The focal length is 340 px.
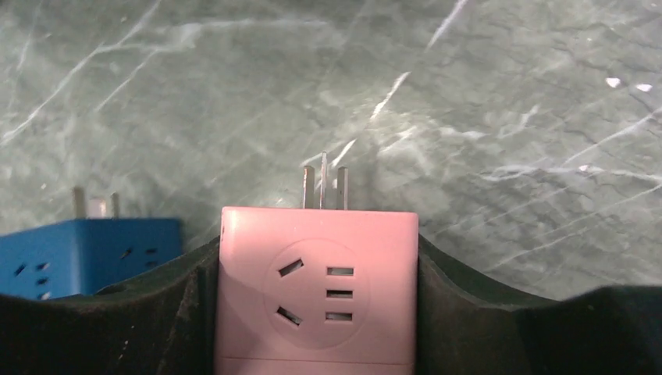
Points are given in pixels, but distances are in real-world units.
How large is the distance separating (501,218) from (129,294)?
0.463ft

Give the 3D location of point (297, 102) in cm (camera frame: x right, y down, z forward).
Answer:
(-2.0, -4.2, 17.3)

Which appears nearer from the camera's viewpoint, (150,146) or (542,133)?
(542,133)

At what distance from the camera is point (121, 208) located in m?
0.21

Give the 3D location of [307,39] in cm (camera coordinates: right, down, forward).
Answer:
(-1.5, -7.3, 16.9)

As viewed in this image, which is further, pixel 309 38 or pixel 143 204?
pixel 143 204

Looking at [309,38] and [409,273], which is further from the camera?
[309,38]

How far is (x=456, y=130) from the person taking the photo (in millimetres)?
152

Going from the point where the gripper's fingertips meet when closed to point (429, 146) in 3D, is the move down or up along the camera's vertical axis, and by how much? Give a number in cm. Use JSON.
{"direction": "up", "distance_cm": 3.7}

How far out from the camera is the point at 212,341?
0.10 meters

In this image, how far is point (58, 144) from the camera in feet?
0.72

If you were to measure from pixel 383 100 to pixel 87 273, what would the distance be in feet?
0.49

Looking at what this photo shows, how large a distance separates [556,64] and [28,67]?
0.31 metres

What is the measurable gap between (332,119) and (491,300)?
12.1 cm

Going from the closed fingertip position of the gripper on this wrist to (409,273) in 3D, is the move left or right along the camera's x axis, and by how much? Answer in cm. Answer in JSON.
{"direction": "right", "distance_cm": 2.6}

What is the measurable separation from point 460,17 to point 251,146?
4.66 inches

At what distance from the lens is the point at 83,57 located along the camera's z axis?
21.0 centimetres

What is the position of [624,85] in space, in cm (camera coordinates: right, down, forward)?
(11.5, -4.0, 13.4)

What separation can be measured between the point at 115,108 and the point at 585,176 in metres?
0.25

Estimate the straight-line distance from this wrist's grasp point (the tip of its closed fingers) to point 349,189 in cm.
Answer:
2.8

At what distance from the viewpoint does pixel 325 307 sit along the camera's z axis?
9.6 cm

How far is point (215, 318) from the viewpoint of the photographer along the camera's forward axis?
0.327 ft

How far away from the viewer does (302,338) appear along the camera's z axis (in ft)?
0.31

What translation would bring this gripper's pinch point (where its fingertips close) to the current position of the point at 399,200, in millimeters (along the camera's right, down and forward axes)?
(35, -12, 12)

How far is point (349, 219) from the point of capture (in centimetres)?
9.8

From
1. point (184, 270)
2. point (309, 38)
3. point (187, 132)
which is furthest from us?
point (187, 132)

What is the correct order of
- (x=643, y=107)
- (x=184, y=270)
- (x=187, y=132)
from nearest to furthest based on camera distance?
(x=184, y=270) < (x=643, y=107) < (x=187, y=132)
